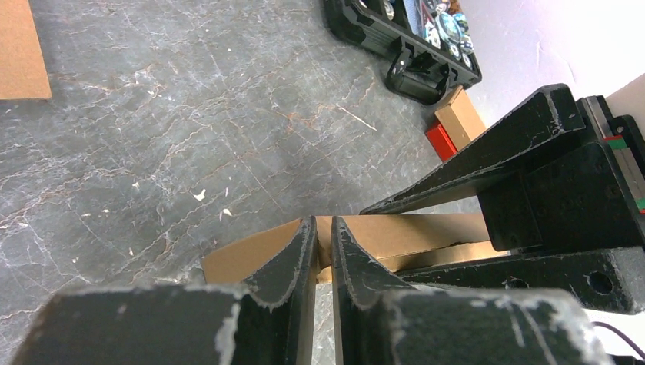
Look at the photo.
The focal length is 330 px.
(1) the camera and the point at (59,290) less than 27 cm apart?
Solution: yes
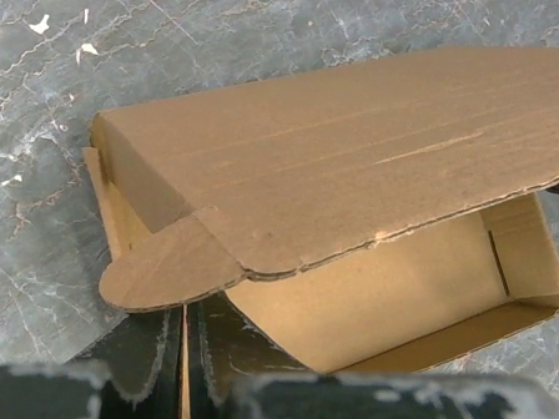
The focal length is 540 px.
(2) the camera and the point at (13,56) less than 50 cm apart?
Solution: yes
